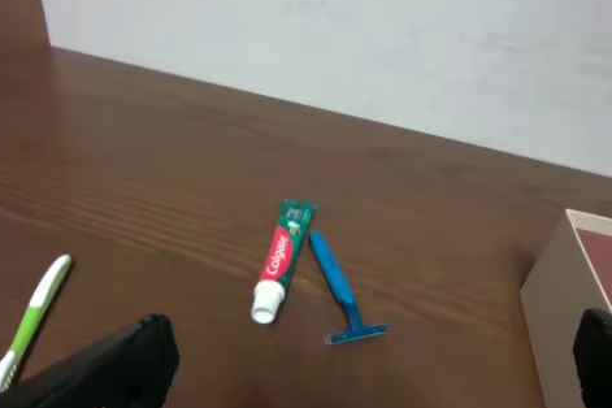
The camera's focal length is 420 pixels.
State the lateral offset of the blue razor with respect to the gripper tips.
=> 0.005m left.
Give the horizontal offset in the image from the fingertips to the toothpaste tube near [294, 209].
A. 0.066m left
B. 0.066m right
=> A
sideways move needed to align with the green-white toothbrush?
A. 0.208m right
B. 0.208m left
=> B
The green-white toothbrush: how far in front of the fingers, along the direction the hand points?
A. 0.209m
B. 0.146m
C. 0.300m
=> B
